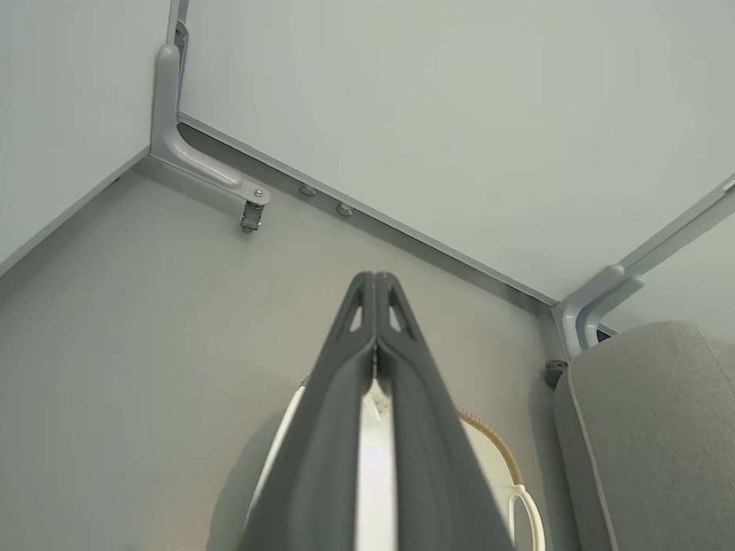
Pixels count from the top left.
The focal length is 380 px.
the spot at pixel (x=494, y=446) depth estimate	474 mm.
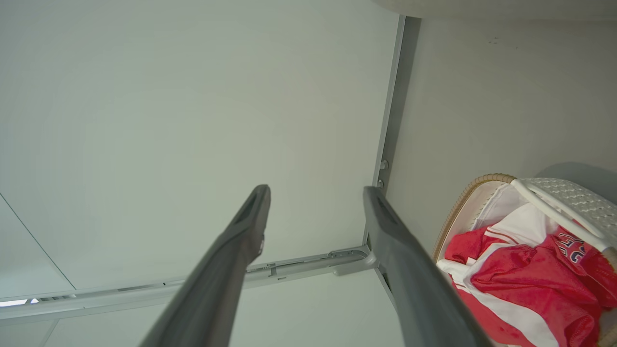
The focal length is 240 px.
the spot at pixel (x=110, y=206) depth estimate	736 mm.
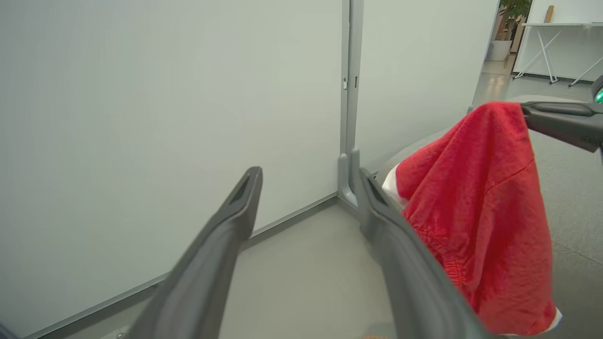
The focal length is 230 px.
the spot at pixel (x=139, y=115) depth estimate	458 mm.
